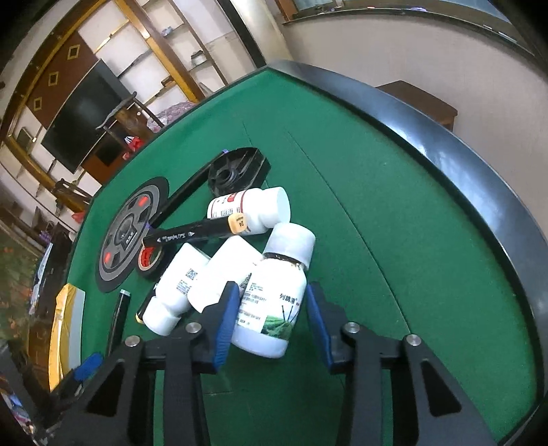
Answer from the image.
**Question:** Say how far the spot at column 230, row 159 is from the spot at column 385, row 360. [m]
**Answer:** 0.214 meters.

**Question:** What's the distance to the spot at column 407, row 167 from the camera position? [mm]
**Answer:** 149 millimeters.

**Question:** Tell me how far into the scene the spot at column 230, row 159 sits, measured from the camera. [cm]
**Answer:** 21.1 centimeters.

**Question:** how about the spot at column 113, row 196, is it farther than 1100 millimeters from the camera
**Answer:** No.

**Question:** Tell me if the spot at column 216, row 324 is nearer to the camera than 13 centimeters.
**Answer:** Yes.

